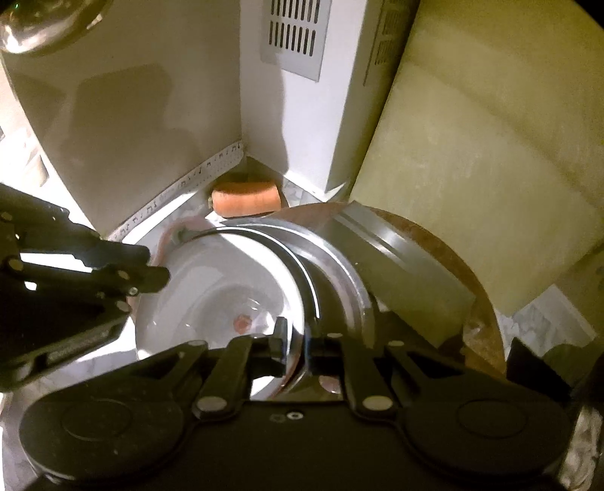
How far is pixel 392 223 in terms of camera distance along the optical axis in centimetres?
33.4

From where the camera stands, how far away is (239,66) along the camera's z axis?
0.922ft

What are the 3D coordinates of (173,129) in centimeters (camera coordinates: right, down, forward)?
(-13.9, -14.4, 27.2)

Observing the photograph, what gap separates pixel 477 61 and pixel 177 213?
1.311 feet

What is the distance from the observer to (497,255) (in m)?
0.312

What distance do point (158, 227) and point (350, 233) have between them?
9.30 inches

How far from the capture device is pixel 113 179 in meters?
0.244

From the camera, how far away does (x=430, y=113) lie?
0.268 metres

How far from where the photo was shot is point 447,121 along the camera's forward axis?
260 mm

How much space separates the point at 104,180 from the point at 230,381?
0.895 ft

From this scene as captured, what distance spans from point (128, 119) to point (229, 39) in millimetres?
143

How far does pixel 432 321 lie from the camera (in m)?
0.269

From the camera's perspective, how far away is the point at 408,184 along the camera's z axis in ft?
1.124

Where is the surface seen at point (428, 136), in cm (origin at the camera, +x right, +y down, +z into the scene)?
(15.6, -14.4, 28.7)

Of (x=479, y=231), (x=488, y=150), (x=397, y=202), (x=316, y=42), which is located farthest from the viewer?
(x=397, y=202)

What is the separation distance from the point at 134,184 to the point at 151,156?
0.037 metres

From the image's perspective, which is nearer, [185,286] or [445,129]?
[185,286]

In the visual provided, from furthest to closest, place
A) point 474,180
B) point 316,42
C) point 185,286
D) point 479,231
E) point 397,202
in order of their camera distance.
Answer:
point 397,202, point 479,231, point 474,180, point 316,42, point 185,286

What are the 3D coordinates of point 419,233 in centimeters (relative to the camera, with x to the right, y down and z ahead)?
(15.5, -3.1, 33.0)

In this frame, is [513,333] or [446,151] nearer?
[446,151]

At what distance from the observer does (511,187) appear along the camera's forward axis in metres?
0.253

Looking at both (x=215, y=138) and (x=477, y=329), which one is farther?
(x=215, y=138)

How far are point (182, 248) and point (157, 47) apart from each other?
0.663ft
